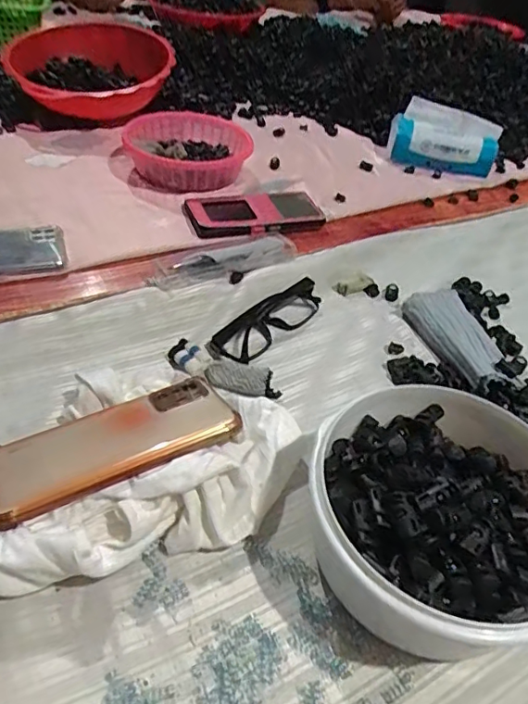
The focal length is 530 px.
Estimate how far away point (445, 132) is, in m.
0.786
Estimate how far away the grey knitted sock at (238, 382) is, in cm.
44.0
